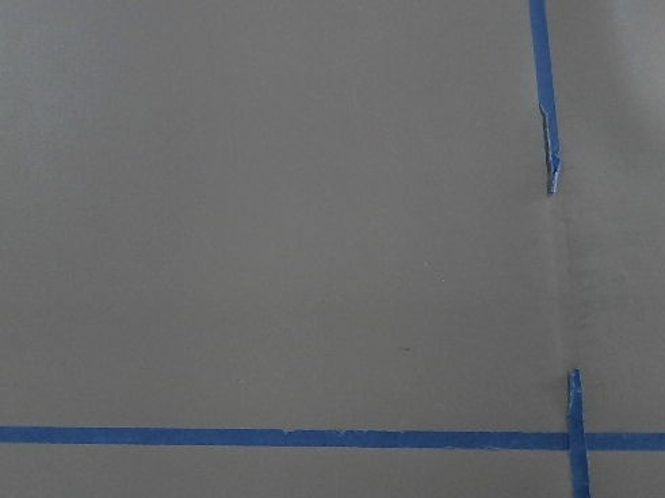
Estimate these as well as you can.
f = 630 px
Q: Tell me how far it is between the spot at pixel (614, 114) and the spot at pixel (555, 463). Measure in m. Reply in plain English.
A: The spot at pixel (555, 463) lies at a distance from the spot at pixel (614, 114) of about 0.218 meters.
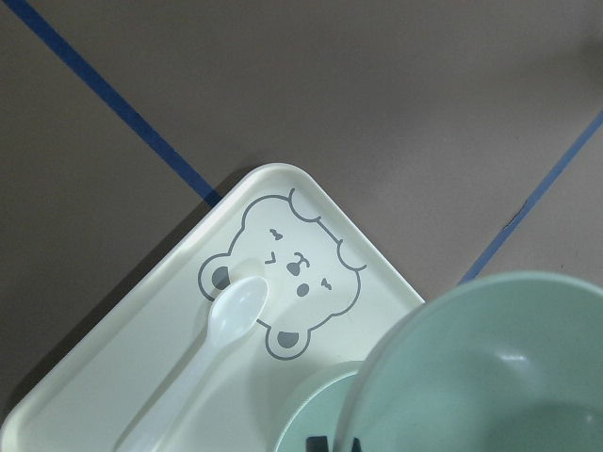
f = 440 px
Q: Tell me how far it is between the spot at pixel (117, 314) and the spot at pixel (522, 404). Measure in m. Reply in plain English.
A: The spot at pixel (522, 404) lies at a distance from the spot at pixel (117, 314) of about 0.235 meters.
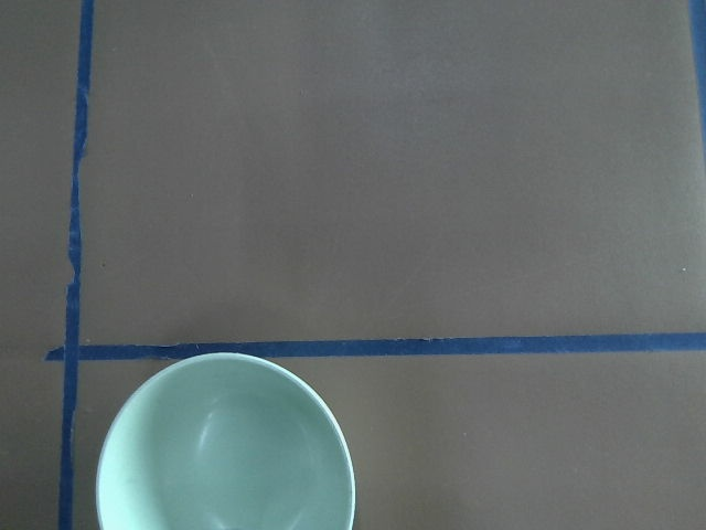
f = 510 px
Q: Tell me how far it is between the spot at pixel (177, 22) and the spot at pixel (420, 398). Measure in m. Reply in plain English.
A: The spot at pixel (420, 398) lies at a distance from the spot at pixel (177, 22) of about 0.298 meters.
